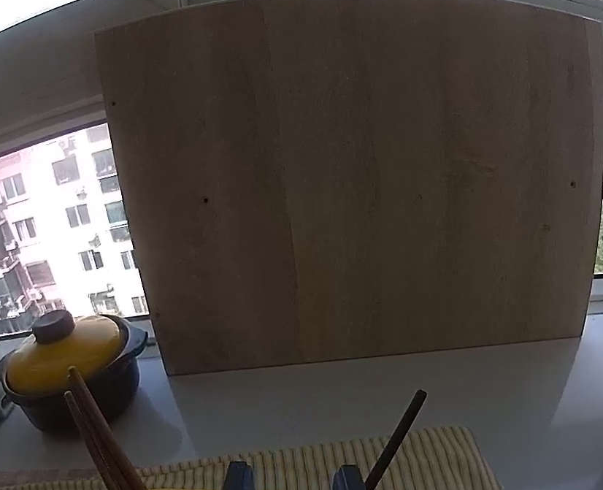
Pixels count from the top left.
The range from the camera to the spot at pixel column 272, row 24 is four hundred nine millimetres.
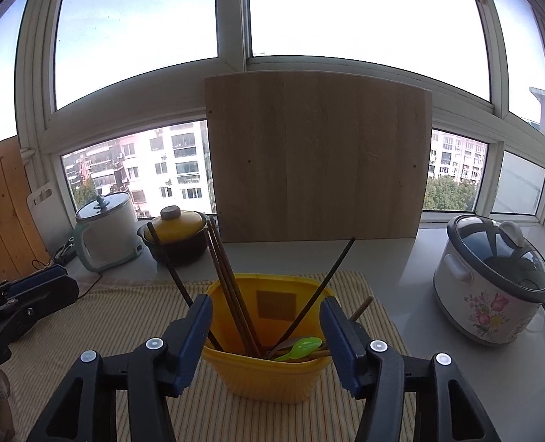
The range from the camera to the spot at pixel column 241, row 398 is two hundred forty-seven millimetres.
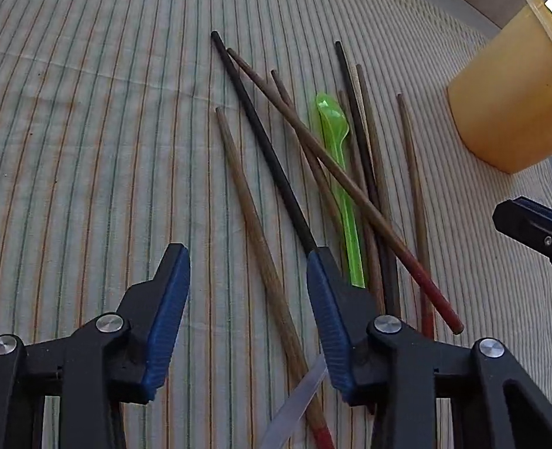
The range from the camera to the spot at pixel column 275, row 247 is one hundred eighty-two millimetres.
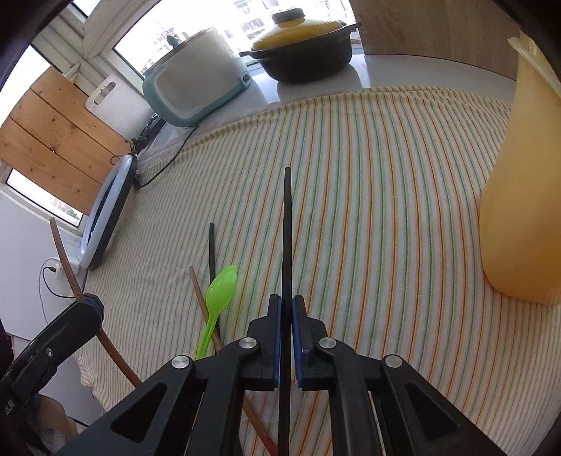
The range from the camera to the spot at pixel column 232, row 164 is two hundred thirty-four millimetres.
